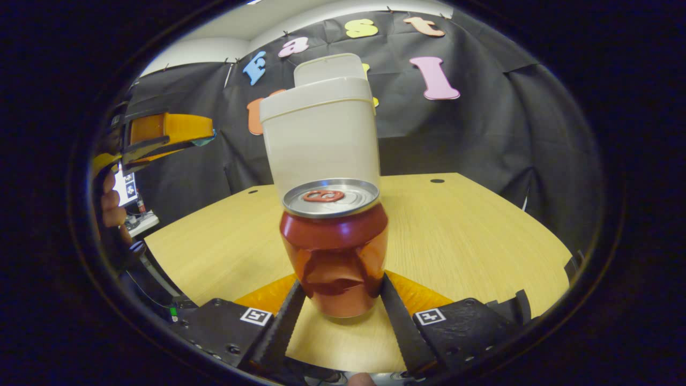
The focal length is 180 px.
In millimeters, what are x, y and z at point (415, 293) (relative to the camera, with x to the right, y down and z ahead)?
(47, 72, 93)

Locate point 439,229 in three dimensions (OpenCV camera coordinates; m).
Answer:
(0.169, 0.060, 0.273)

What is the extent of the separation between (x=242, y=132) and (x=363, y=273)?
45.53 inches

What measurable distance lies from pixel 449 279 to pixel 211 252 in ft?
1.430

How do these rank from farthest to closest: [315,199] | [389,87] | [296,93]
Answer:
[389,87] → [296,93] → [315,199]

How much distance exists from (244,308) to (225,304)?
0.013 meters

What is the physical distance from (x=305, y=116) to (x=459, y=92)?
690 mm

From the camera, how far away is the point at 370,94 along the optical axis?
0.222 metres

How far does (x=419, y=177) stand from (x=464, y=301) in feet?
2.125

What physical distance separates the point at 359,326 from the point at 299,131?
30.0 cm

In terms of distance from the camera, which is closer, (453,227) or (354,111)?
(354,111)

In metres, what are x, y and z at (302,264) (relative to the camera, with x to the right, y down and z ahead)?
(-0.024, 0.039, 0.085)

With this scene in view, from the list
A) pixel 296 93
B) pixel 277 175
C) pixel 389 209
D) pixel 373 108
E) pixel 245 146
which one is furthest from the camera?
pixel 245 146

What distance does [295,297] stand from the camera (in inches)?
3.89

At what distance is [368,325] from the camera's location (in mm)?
118

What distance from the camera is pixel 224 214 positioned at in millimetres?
514

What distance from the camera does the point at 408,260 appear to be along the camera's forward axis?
0.216m

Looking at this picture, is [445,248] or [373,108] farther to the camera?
[373,108]

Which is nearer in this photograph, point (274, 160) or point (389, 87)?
point (274, 160)

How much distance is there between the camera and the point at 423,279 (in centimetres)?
17.2

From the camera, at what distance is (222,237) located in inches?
13.39

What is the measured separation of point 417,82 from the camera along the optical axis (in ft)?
1.683

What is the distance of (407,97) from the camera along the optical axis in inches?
22.23
